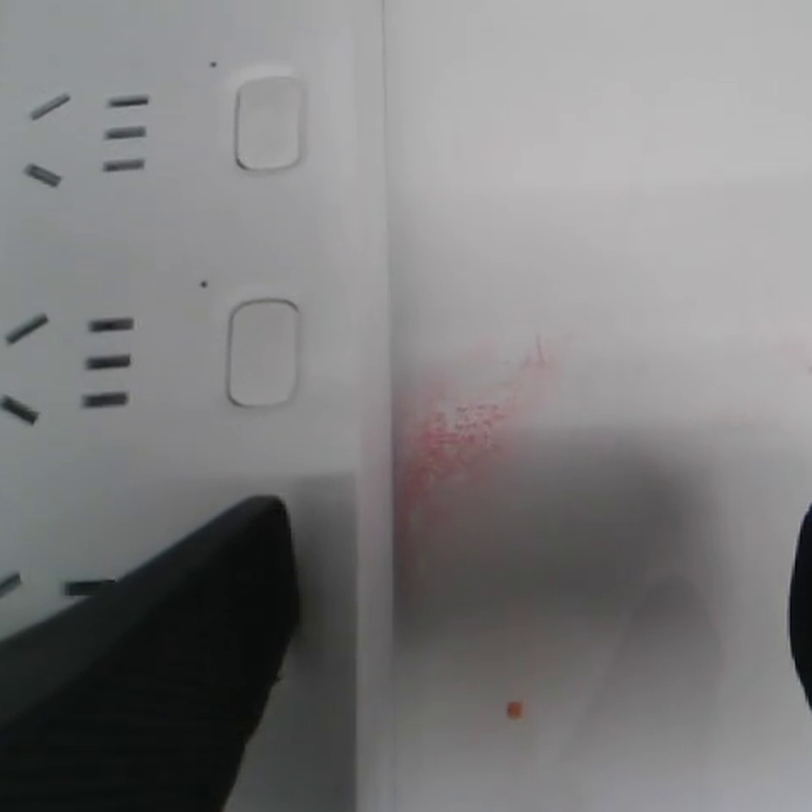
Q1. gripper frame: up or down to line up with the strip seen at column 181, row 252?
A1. up

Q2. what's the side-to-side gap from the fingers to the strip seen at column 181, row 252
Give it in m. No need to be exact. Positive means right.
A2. -0.06

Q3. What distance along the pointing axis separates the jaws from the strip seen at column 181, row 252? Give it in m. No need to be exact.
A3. 0.04

